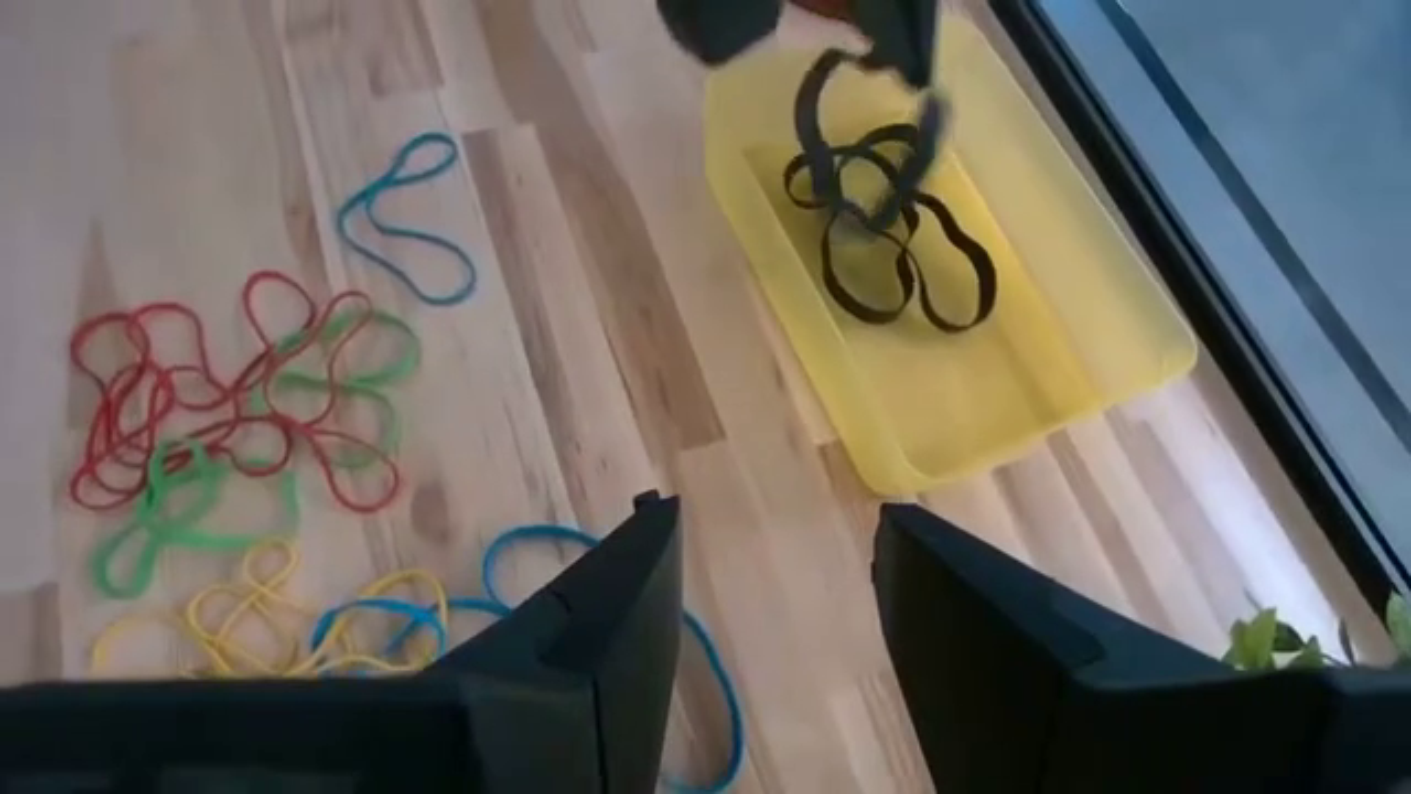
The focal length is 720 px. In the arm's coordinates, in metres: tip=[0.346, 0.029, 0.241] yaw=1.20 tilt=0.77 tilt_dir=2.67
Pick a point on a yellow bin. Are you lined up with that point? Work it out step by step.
Yellow bin: at (1059, 309)
Spot straight below the gripper: (691, 646)
Gap right in the picture ≈ 0.224 m
Gap up in the picture ≈ 0.200 m
Picture right, in the arm's axes = (cos(yaw), sin(yaw)) = (cos(1.20), sin(1.20)) = (0.362, 0.932)
Picture up, in the arm's axes = (-sin(yaw), cos(yaw)) = (-0.932, 0.362)
Move = gap right × picture right + gap up × picture up = 0.224 × (0.362, 0.932) + 0.200 × (-0.932, 0.362) = (-0.105, 0.281) m
Goal = tip + move = (0.346, 0.029) + (-0.105, 0.281) = (0.241, 0.310) m
Distance to move = √((-0.105)² + 0.281²) = 0.300 m
Lined up (within 0.02 m)? 0.300 ≥ 0.02, so no
